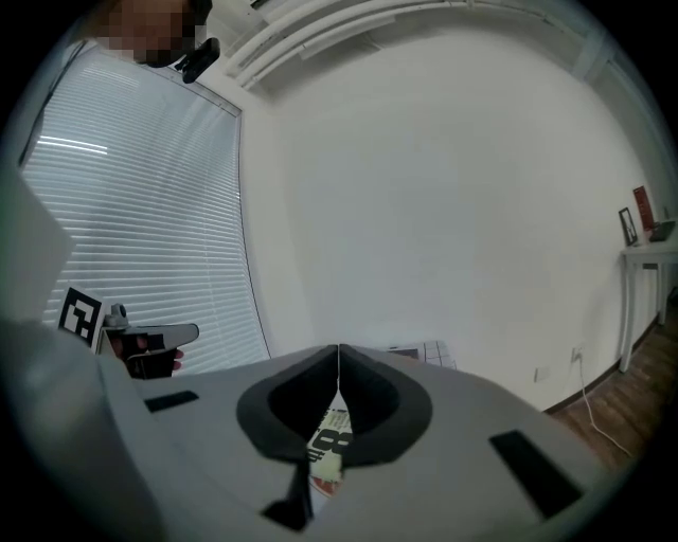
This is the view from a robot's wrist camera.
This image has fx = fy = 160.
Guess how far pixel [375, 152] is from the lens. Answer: 66.6 cm
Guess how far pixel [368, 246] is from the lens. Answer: 69.9 cm
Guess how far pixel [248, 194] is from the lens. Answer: 67.2 cm
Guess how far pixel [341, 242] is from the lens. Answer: 75.2 cm
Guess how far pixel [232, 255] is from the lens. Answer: 57.9 cm
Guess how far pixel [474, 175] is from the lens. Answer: 49.1 cm
